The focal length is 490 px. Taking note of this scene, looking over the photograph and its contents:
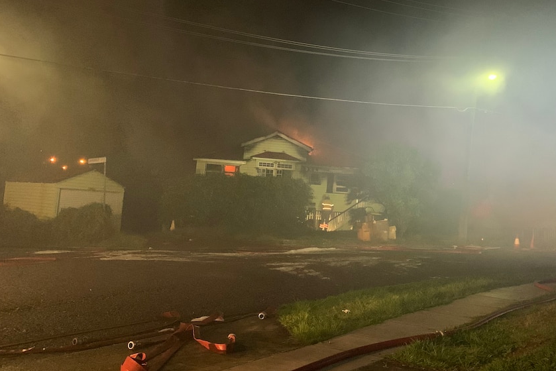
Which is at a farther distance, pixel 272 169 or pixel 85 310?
pixel 272 169

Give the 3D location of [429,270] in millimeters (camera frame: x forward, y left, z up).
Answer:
(12009, -3702, -2078)

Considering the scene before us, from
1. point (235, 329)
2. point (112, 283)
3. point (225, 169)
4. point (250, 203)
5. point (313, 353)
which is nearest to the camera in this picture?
point (313, 353)

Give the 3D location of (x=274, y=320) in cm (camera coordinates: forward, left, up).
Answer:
(656, 5, -181)

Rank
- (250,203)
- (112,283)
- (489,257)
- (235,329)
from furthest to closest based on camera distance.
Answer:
(250,203) > (489,257) > (112,283) > (235,329)

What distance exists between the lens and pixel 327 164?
28.0m

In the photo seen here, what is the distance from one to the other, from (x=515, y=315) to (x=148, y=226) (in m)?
18.2

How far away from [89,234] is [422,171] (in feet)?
47.8

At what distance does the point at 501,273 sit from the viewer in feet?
37.1

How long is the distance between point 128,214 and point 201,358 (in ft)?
63.9

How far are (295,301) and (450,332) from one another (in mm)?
2816

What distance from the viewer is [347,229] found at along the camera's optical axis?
2532cm

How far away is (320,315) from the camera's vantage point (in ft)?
21.2

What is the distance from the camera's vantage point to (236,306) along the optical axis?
298 inches

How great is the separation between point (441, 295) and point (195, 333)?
4346 mm

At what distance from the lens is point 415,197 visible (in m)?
22.2

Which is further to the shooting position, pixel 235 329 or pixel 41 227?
pixel 41 227

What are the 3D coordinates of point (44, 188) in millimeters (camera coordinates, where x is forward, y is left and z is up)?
(21663, 10258, -132)

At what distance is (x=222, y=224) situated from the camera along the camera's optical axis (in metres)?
20.3

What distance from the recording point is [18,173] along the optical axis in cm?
2470

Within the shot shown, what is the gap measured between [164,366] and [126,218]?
19.6 meters

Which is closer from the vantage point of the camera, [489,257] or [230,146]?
[489,257]

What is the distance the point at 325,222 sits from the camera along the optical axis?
24.6m
